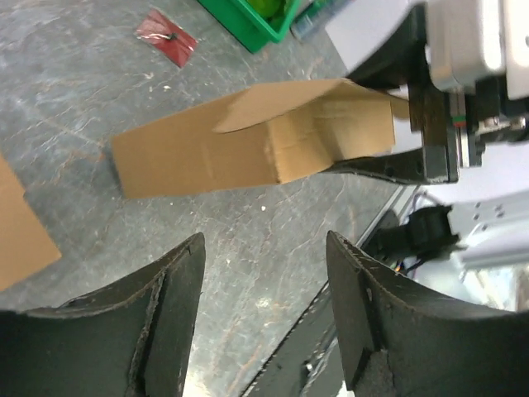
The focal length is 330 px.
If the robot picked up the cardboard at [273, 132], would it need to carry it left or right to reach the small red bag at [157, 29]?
left
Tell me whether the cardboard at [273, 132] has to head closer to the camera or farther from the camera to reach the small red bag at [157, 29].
farther
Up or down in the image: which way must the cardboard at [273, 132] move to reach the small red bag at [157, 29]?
up
